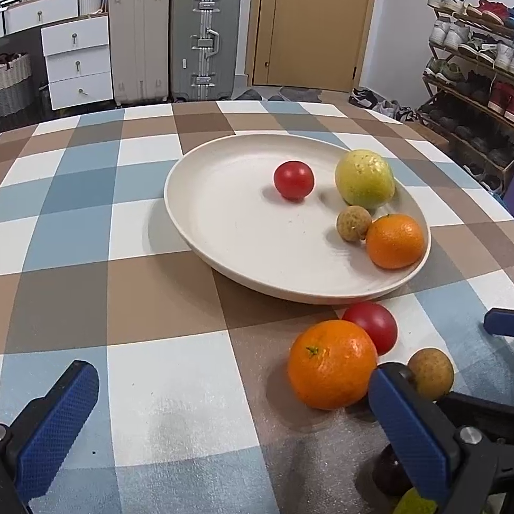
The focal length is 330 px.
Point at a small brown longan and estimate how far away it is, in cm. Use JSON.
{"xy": [353, 223], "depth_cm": 21.2}
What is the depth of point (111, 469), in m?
0.120
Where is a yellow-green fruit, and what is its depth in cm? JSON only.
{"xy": [364, 177], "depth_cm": 23.2}
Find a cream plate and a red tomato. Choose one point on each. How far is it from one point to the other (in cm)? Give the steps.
Cream plate: pixel (231, 213), depth ≈ 24.3 cm
Red tomato: pixel (294, 179), depth ≈ 24.5 cm
Offset in the image plane ≈ 5.7 cm
Depth offset = 24.5 − 24.3 = 0.2 cm
Straight-line distance = √(offset in the image plane² + depth offset²) = √(5.7² + 0.2²) = 5.7 cm
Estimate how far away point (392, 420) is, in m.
0.087
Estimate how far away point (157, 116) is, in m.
0.390
